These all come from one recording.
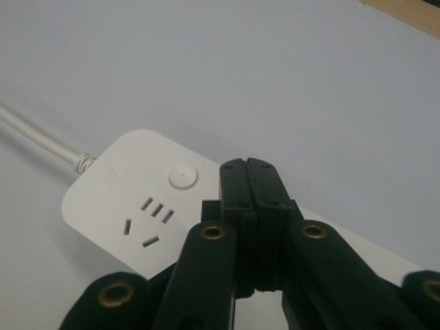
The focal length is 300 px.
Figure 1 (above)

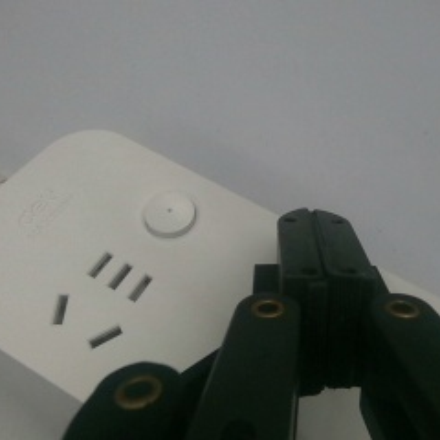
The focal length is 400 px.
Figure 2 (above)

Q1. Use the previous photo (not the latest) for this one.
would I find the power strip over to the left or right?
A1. left

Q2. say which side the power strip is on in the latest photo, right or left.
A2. left

